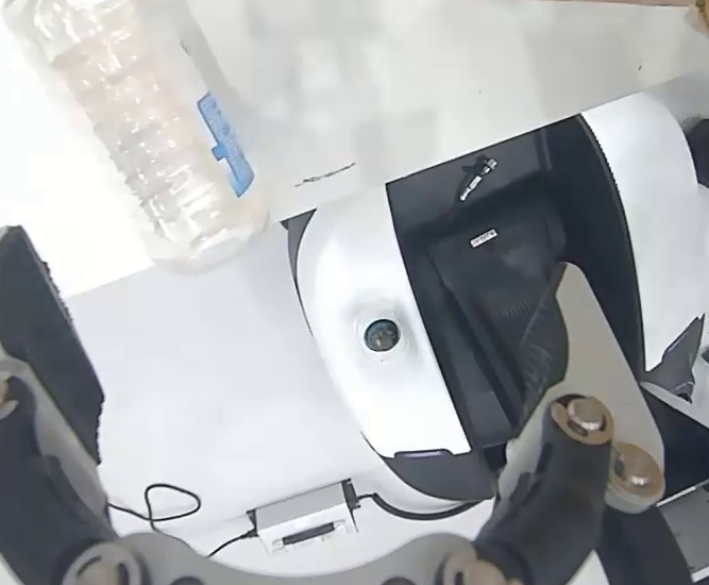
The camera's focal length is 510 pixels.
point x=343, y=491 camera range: 1.385 meters
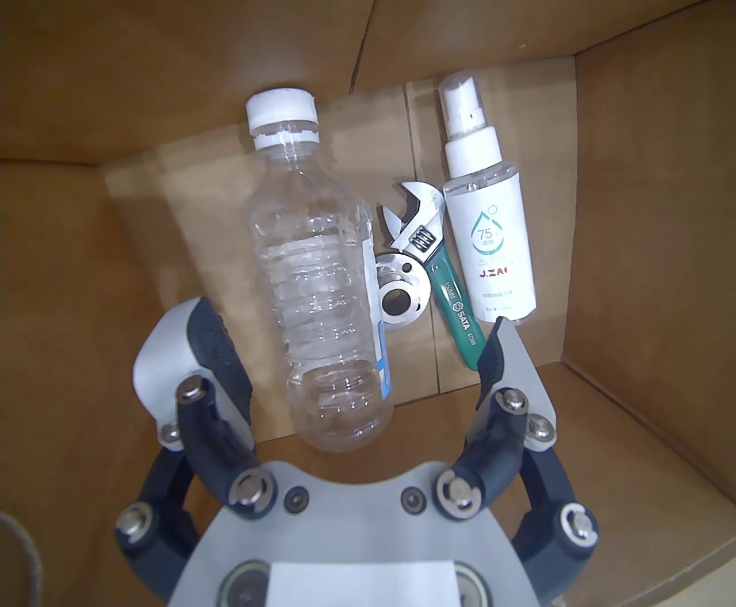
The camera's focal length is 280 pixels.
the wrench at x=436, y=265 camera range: 0.178 meters
